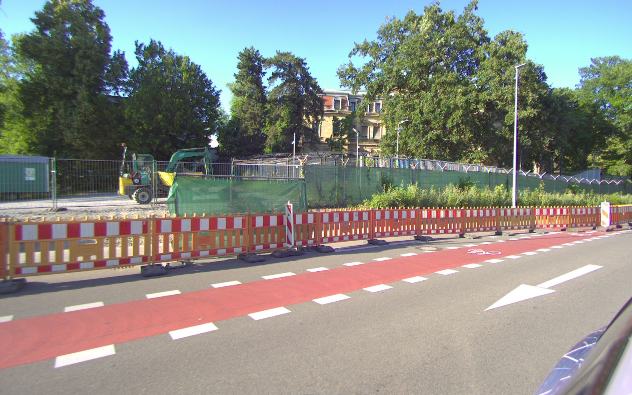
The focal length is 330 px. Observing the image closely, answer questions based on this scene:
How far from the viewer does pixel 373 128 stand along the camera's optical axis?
66853 millimetres

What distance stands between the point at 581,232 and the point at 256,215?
44.5 ft

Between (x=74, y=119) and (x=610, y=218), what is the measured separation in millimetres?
34933

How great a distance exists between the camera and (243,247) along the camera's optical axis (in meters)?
7.85

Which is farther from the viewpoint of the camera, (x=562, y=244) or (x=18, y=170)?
(x=18, y=170)

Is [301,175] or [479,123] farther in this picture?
[479,123]

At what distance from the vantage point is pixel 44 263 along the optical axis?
672cm

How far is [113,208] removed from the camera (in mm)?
13220

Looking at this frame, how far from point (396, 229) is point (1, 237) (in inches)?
460

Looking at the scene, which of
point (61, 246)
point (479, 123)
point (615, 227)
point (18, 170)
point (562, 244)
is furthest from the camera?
point (479, 123)

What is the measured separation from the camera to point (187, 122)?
96.3ft

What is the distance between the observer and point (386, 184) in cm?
1770

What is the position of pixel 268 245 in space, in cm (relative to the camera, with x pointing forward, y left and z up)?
(827, 109, -127)

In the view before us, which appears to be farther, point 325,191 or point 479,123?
point 479,123

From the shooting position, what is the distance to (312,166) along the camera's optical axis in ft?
50.5

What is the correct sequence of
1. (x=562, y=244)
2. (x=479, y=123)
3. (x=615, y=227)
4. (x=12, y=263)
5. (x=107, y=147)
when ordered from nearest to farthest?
(x=12, y=263), (x=562, y=244), (x=615, y=227), (x=107, y=147), (x=479, y=123)

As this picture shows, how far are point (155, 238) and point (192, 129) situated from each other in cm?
2065

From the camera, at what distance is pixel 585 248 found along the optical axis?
30.7 feet

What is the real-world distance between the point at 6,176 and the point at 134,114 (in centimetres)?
896

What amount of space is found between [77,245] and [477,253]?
10233 millimetres

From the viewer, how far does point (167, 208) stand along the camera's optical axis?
45.5ft

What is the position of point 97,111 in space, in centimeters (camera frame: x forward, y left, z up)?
(2733, 1792, 661)

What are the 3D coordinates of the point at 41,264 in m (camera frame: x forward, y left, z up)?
(6.66, 5.50, -1.38)
